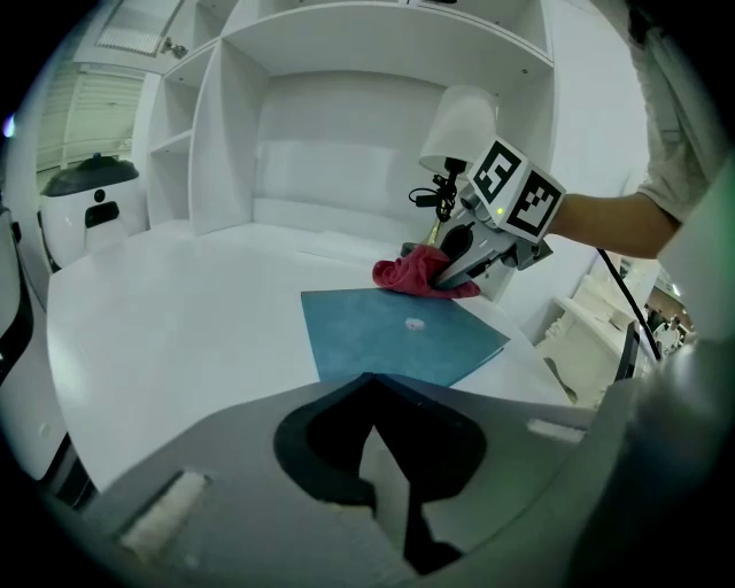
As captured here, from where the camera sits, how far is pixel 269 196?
0.479 meters

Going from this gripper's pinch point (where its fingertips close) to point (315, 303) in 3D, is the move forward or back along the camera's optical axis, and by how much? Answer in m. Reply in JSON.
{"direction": "forward", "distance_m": 0.064}

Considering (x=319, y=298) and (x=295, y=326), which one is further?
(x=319, y=298)

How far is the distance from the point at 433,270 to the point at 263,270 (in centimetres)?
23.9

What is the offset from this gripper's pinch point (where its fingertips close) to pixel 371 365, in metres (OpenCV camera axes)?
(-0.007, 0.002, 0.012)

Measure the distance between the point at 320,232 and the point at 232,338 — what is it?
0.425m

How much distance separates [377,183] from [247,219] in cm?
42.2

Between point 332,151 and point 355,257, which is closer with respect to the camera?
point 355,257

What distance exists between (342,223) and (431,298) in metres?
0.359

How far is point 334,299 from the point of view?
0.188 metres

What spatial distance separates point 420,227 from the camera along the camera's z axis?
473mm

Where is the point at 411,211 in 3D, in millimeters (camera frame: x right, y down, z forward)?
(122, -228, 470)

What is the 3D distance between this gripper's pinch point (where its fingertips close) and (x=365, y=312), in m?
0.075

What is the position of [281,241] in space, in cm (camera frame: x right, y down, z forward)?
(-19.8, -11.1, 36.1)

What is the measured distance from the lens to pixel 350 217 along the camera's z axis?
475mm

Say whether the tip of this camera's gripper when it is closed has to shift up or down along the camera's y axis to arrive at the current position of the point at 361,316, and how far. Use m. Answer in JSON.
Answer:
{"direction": "up", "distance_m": 0.028}

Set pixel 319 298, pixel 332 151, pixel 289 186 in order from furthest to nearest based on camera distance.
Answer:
pixel 289 186 > pixel 332 151 > pixel 319 298

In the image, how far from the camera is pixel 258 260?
0.256 m

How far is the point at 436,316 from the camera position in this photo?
19.9cm

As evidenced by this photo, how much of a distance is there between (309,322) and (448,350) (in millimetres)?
130

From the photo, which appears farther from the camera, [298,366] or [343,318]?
[343,318]

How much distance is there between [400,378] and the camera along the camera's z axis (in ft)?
0.337

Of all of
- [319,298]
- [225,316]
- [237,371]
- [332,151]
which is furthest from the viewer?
[332,151]

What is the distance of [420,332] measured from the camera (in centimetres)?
16.6

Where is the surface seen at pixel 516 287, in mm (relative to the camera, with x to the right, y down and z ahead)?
(273, -5, 267)

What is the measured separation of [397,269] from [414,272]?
0.023 metres

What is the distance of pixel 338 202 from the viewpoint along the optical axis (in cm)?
47.9
